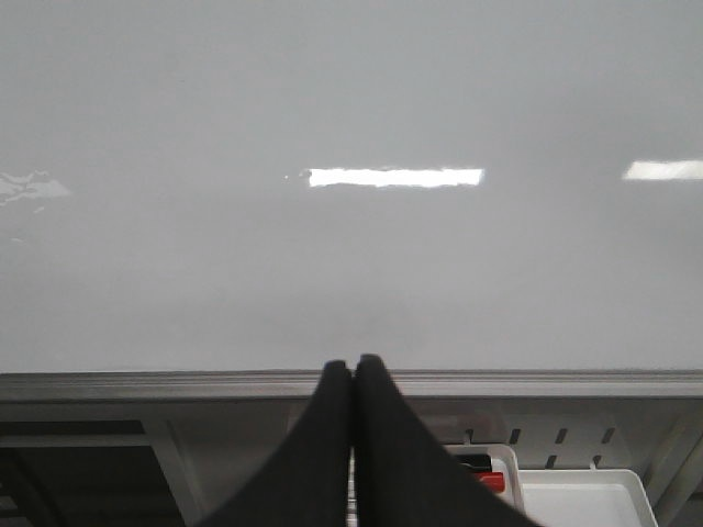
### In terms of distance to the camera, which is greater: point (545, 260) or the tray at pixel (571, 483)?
the tray at pixel (571, 483)

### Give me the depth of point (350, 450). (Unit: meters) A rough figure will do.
0.08 meters

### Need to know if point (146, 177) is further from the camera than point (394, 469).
yes

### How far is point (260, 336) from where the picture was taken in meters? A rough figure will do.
0.36 meters

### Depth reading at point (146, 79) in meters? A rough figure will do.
0.34 meters

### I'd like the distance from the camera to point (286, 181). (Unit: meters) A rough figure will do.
0.34 meters

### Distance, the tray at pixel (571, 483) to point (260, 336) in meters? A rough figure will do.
0.33 meters

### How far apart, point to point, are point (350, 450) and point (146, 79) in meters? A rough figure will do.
0.31 meters

